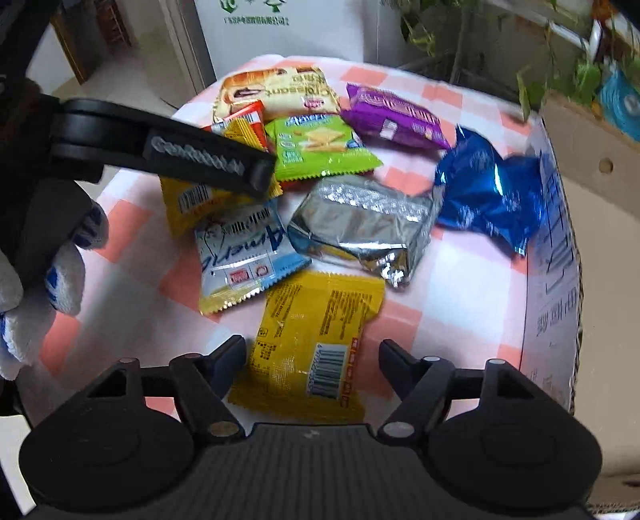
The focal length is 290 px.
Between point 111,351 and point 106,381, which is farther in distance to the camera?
point 111,351

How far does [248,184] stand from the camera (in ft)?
0.344

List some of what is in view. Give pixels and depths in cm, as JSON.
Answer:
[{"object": "light blue packet", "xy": [244, 252], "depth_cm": 16.7}]

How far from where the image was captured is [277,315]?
15.4 cm

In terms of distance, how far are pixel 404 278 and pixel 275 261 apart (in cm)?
7.1

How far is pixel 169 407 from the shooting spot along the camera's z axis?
14.2 cm

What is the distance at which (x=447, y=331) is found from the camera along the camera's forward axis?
0.158 metres

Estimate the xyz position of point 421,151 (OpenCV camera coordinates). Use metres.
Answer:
(0.096, -0.107, 0.231)

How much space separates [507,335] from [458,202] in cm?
8.9

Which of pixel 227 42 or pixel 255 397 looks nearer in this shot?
pixel 255 397

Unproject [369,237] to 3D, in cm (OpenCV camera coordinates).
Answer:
(3.2, -2.0, 15.8)

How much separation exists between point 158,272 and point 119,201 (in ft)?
0.350

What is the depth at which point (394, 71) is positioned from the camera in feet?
1.124

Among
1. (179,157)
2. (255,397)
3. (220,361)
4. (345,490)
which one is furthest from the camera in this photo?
(255,397)

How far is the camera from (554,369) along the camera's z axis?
100mm

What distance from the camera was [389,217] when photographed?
159mm

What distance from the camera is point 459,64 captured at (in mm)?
433

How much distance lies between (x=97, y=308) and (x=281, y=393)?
157 mm
